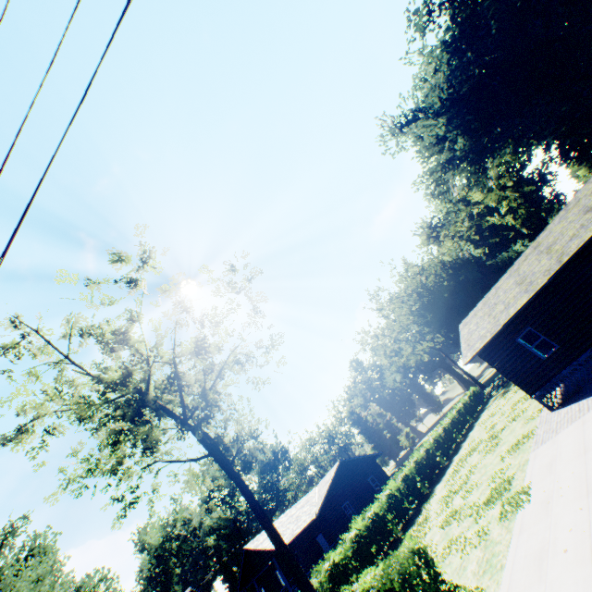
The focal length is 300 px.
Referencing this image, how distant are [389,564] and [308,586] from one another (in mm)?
10125

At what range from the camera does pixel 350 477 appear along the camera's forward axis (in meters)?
31.7

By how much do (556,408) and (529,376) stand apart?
6.19ft

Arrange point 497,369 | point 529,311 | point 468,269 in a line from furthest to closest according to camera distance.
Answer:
point 468,269, point 497,369, point 529,311

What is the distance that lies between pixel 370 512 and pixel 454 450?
45.7 ft

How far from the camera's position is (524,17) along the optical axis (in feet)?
89.7

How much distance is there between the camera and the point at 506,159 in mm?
40656

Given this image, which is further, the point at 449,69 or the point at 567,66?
the point at 449,69

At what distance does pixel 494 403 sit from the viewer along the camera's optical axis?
3388 centimetres

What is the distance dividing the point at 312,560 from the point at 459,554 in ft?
79.8

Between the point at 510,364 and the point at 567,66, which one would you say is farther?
the point at 567,66

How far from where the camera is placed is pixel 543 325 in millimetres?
15914

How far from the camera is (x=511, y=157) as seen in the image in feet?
134

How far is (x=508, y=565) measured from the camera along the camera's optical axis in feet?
27.7

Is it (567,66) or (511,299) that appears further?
(567,66)

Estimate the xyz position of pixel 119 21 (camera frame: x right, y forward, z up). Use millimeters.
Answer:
(-1750, 2939, 2724)

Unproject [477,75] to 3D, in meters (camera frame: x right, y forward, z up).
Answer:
(21.05, 34.28, 25.55)

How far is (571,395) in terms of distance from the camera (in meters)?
15.4

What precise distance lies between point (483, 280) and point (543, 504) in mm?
37426

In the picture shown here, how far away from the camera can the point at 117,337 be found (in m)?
17.7

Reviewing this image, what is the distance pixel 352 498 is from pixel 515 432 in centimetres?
1851

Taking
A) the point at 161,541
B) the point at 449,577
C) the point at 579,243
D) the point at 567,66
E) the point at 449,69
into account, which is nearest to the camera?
the point at 449,577

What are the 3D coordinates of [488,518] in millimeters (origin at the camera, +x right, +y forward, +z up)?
(7676, 11781, -8854)
